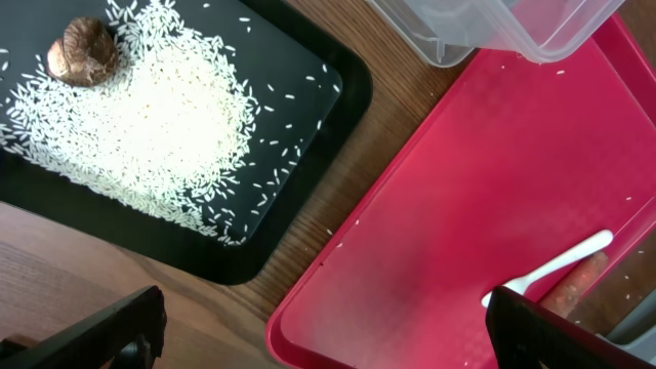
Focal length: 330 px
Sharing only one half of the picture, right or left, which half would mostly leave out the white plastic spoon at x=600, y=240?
left
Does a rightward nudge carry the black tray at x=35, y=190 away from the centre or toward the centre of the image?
toward the centre
